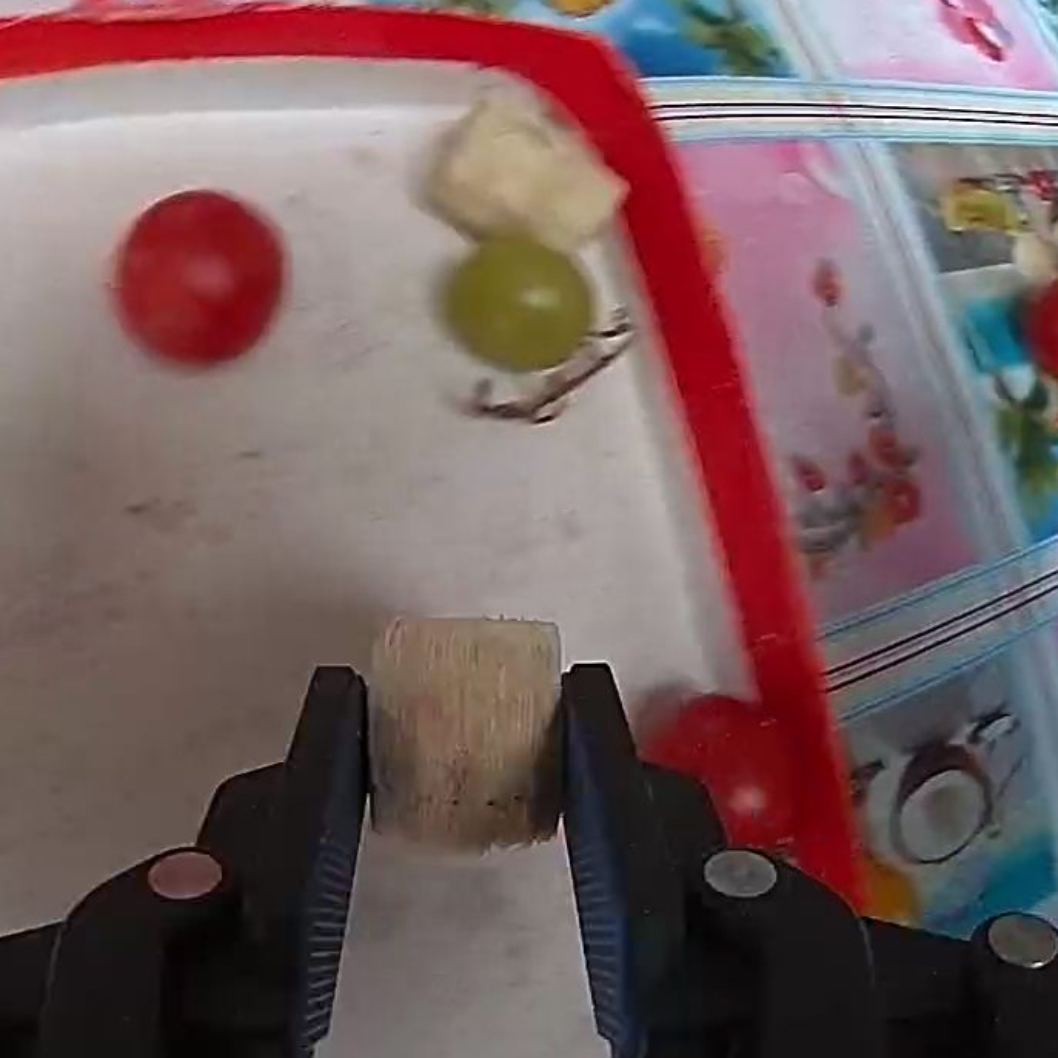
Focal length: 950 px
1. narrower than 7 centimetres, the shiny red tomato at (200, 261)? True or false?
True
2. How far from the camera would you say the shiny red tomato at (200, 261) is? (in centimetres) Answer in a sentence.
The range from the camera to the shiny red tomato at (200, 261) is 15.6 centimetres.
